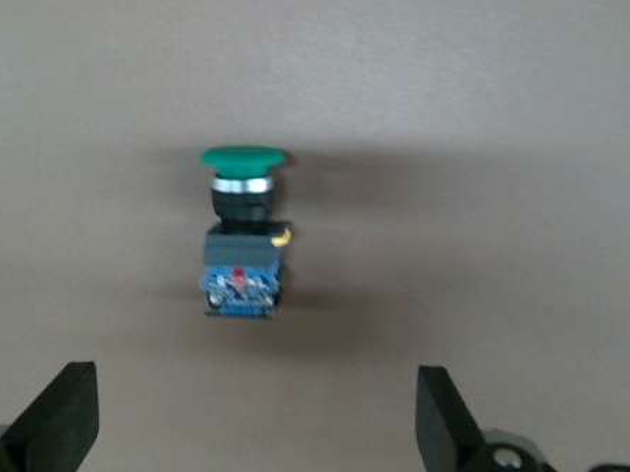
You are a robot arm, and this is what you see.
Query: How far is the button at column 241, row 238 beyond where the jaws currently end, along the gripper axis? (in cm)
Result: In the gripper's forward direction, the gap from the tips to the button at column 241, row 238 measures 9.0 cm.
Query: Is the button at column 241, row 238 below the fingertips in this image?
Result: No.
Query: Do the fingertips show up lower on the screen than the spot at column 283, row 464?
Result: No.
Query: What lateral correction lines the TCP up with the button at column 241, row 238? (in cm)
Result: Relative to the jaws, the side-to-side position of the button at column 241, row 238 is 1.4 cm left.
